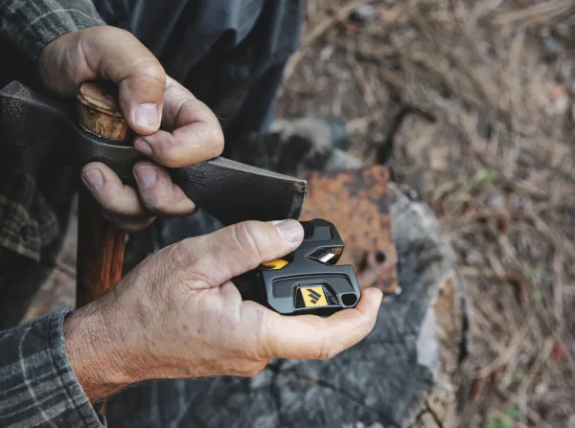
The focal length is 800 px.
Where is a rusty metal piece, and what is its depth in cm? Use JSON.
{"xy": [357, 220], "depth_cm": 56.0}
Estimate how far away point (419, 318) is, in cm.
54.2
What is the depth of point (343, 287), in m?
0.380
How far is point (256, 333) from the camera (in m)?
0.351
